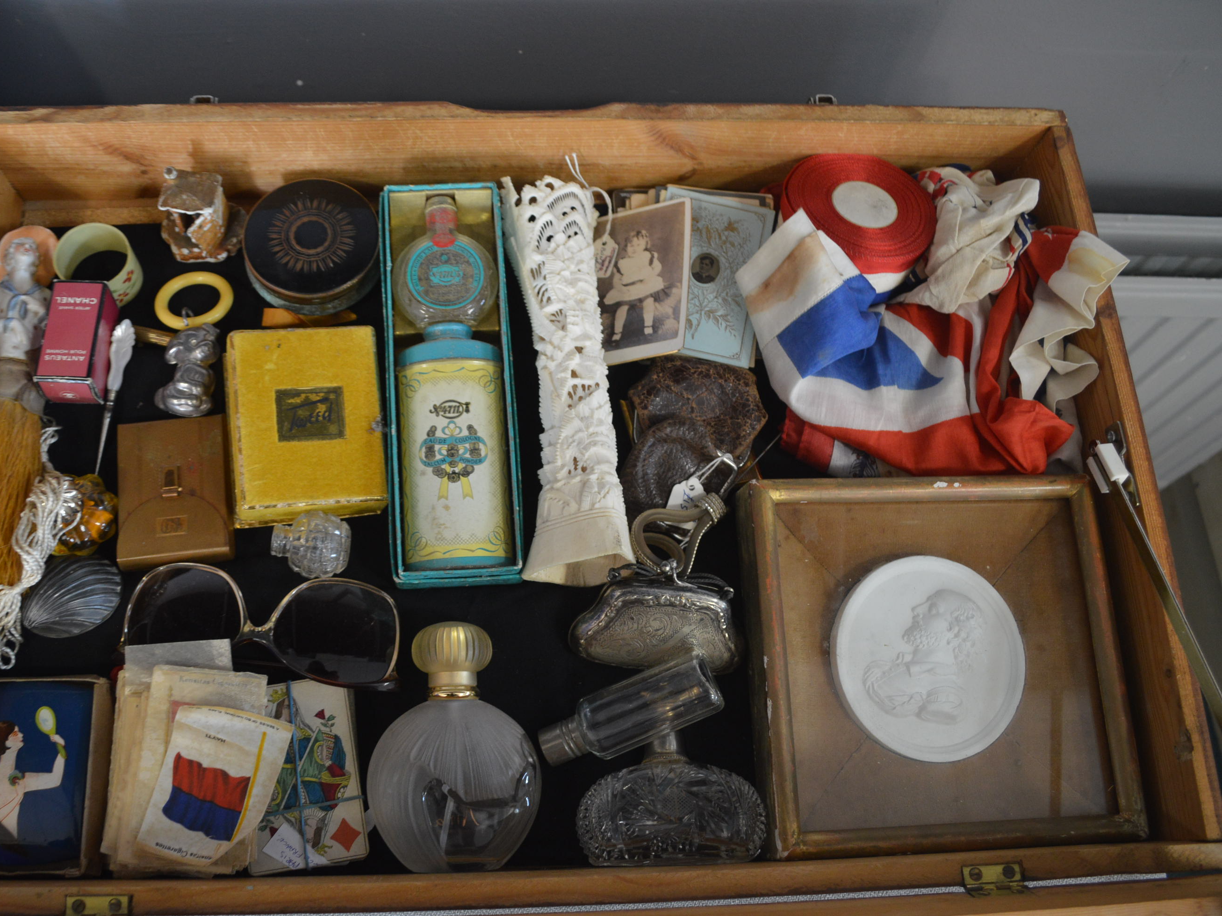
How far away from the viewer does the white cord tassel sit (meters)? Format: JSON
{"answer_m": 0.539}
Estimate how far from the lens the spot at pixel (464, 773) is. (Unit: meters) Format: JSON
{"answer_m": 0.496}
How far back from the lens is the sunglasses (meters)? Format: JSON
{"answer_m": 0.546}
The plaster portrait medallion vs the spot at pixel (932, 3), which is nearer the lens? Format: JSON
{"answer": "plaster portrait medallion"}
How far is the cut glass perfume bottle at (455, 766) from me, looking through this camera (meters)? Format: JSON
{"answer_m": 0.497}
